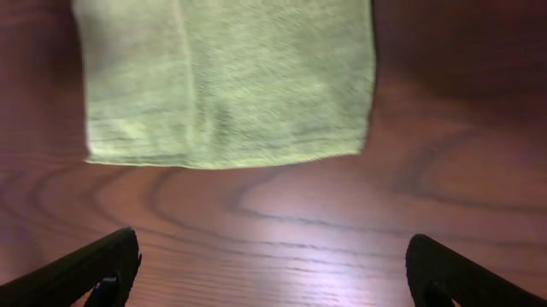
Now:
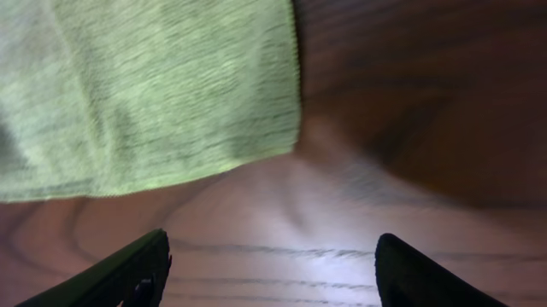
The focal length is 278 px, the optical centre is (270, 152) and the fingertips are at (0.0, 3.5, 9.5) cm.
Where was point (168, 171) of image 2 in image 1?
[257, 156]
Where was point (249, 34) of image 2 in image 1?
[340, 68]
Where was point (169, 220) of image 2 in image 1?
[247, 193]
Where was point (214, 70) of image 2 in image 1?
[307, 88]
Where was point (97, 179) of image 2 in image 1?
[192, 155]
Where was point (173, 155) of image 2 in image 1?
[262, 145]
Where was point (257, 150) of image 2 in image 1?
[336, 149]
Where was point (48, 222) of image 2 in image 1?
[133, 184]
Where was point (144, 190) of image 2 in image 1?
[235, 168]
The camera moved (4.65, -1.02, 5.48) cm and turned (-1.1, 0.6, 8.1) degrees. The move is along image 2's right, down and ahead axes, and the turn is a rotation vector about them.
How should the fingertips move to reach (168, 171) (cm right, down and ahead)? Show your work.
Same point in image 1: (257, 156)
Lens distortion: small
Without the rotation = (257, 156) rotated by (1.1, -0.6, -8.1) degrees = (254, 153)
Shift in x = 254 - 168 = 86 px
Pixels from centre = 254 - 270 = -16 px
Depth = (focal length * move right - pixels from centre * move ahead) / shift = (278 * 4.65 - (-16) * 5.48) / 86 = (1292.7 - (-87.68)) / 86 = 1380.38 / 86 = 16.1 cm
Right of the camera = (x - centre x) * depth / focal length = (168 - 270) * 16.1 / 278 = -5.9 cm
Down from the camera = (y - centre y) * depth / focal length = (171 - 152) * 16.1 / 278 = 1.1 cm
Offset = (right, down, depth) - fingertips = (-5.9, 1.1, 16.1) - (0.0, 3.5, 9.5) = (-5.9, -2.4, 6.6) cm
Between the fingers? no
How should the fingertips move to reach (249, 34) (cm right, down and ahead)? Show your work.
Same point in image 1: (340, 68)
Lens distortion: small
Without the rotation = (340, 68) rotated by (1.1, -0.6, -8.1) degrees = (324, 53)
Shift in x = 324 - 249 = 75 px
Pixels from centre = 324 - 270 = 54 px
Depth = (focal length * move right - pixels from centre * move ahead) / shift = (278 * 4.65 - 54 * 5.48) / 75 = (1292.7 - 295.92) / 75 = 996.78 / 75 = 13.3 cm
Right of the camera = (x - centre x) * depth / focal length = (249 - 270) * 13.3 / 278 = -1.0 cm
Down from the camera = (y - centre y) * depth / focal length = (34 - 152) * 13.3 / 278 = -5.6 cm
Offset = (right, down, depth) - fingertips = (-1.0, -5.6, 13.3) - (0.0, 3.5, 9.5) = (-1.0, -9.1, 3.8) cm
Between the fingers? no
